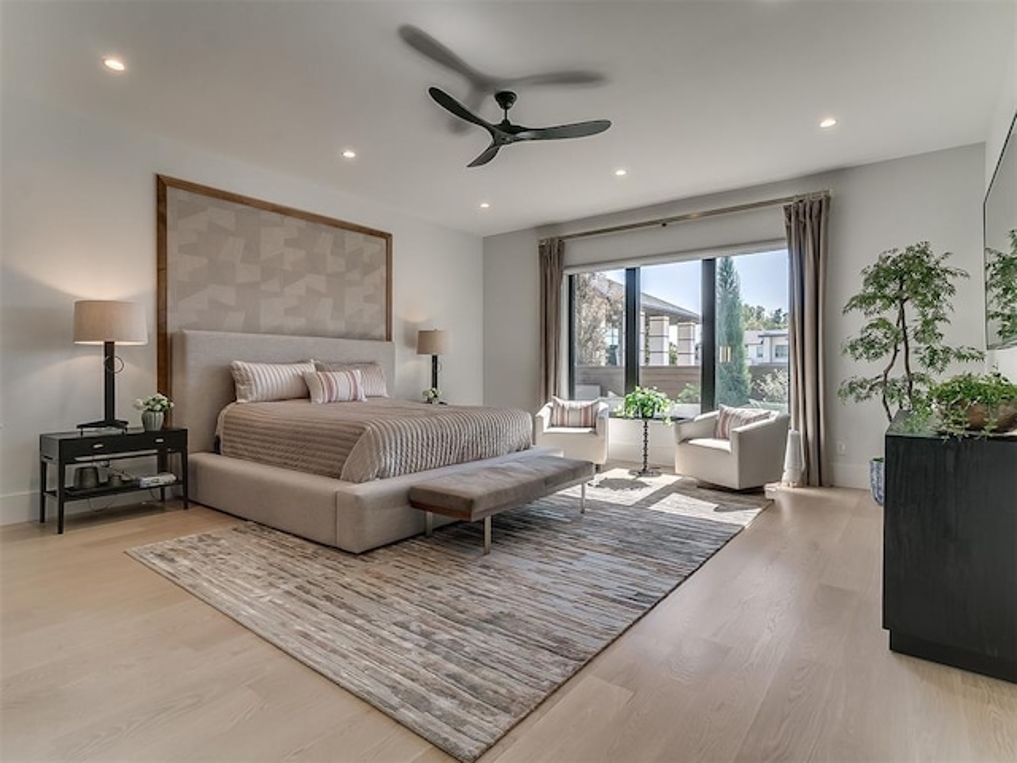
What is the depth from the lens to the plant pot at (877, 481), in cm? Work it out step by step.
Edges: (878, 457), (877, 505)
True size parallel to the image plane ≈ 35.1 cm
Apparent size = √((878 - 877)² + (505 - 457)²) = 48 px
Focal length ≈ 540 px
Depth = focal length · true size / apparent size = 540 · 35.1 / 48 = 394.9 cm
